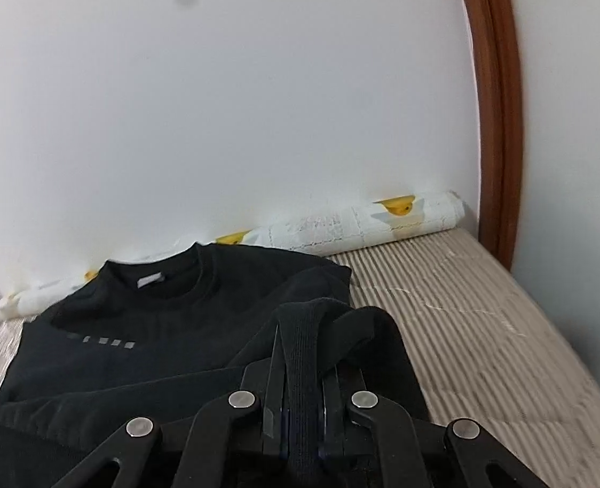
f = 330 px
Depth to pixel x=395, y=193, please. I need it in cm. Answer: ~48cm
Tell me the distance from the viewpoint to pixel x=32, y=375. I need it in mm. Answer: ~293mm
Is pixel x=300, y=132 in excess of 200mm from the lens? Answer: Yes
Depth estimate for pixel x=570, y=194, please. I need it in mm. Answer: ~322mm
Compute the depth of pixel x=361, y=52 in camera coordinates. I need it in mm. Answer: ~367mm
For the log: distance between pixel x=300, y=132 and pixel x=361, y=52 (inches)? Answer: ~5in
